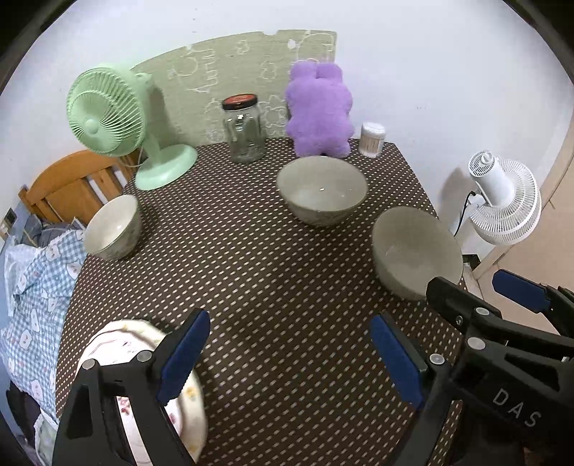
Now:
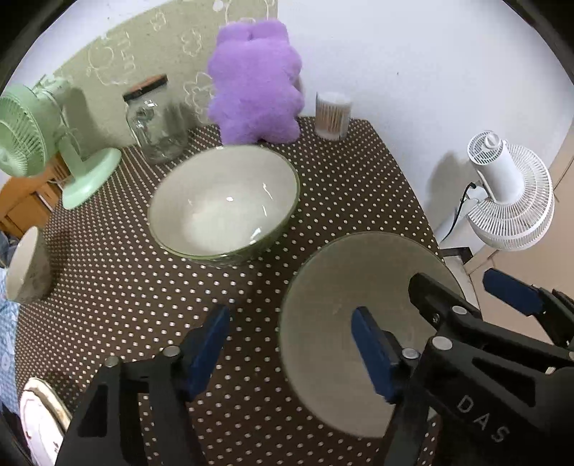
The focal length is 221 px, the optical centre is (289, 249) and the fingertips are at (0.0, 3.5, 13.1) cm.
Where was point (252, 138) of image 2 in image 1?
[319, 152]
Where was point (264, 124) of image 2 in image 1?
[327, 143]
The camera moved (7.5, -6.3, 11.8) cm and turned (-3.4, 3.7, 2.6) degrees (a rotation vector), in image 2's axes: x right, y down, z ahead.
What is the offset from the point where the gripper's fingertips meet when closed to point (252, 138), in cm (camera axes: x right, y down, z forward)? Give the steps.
Match in image 1: (319, 152)
Lens distortion: too large to triangulate
Depth by eye ≈ 28.5 cm
Right of the camera ≈ -5.3 cm
Down from the camera ≈ -16.1 cm
From the fingertips = (right, down, depth) − fingertips = (-5.3, -16.1, 28.5) − (0.0, 3.5, 13.1) = (-5.3, -19.6, 15.4) cm
Would closing now pinch that exact spot? no
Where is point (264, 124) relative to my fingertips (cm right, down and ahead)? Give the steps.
Match in image 1: (327, 143)
Lens distortion: too large to triangulate
Depth by eye ≈ 26.4 cm
Right of the camera ≈ -3.4 cm
Down from the camera ≈ -17.1 cm
From the fingertips = (right, down, depth) − fingertips = (-3.4, -17.1, 26.4) − (0.0, 3.5, 13.1) = (-3.4, -20.6, 13.3) cm
Would closing now pinch that exact spot? no
